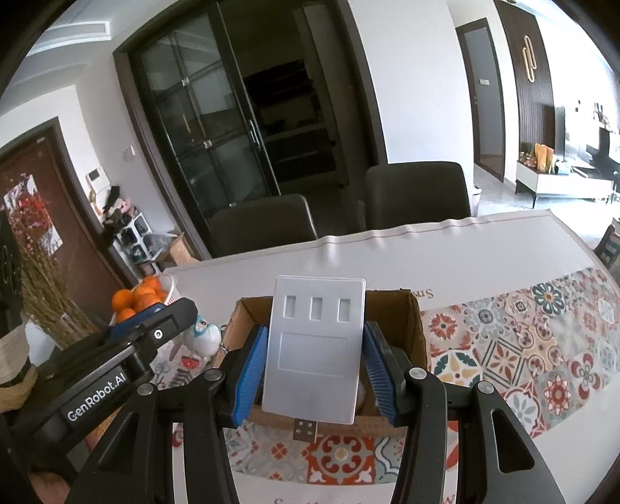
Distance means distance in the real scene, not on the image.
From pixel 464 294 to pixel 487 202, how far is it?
217.3 cm

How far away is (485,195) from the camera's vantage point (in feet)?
6.465

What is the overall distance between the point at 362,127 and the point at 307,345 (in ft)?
5.099

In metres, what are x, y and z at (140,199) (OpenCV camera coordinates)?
(-1.381, -0.539, 1.479)

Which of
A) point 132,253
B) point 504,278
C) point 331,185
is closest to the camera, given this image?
point 504,278

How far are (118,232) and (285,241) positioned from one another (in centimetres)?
161.7

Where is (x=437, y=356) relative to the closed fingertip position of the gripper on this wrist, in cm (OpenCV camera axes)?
(19.8, 10.7, 19.9)

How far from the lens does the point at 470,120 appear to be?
1.006 m

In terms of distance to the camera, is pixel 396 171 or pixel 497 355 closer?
pixel 497 355

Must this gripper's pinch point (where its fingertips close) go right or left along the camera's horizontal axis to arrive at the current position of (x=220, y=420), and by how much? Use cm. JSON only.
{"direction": "left", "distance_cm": 3.0}

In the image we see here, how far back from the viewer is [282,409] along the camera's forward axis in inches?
4.01

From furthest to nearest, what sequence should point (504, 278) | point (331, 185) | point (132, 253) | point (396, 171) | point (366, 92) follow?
point (331, 185)
point (132, 253)
point (366, 92)
point (396, 171)
point (504, 278)

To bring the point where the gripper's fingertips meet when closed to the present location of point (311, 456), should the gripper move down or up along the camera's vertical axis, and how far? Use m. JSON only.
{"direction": "down", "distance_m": 0.230}

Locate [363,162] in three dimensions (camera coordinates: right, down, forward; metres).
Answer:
(0.333, -0.703, 1.471)

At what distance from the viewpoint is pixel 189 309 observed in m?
0.137

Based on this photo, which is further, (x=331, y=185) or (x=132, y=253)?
(x=331, y=185)

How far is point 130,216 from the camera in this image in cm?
142.6

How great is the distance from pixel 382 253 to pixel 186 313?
49.6 centimetres

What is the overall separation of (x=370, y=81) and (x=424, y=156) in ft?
1.768

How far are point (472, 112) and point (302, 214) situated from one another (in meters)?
3.480

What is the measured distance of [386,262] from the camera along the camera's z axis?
1.745 ft

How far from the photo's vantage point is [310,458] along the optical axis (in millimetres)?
256

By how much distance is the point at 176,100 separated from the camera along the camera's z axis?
1.114 metres

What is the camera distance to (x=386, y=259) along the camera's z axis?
0.539 m

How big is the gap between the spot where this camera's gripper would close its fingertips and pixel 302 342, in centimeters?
1.9

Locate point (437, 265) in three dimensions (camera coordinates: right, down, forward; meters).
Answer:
(0.273, -0.004, 0.479)

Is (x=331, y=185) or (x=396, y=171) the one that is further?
(x=331, y=185)
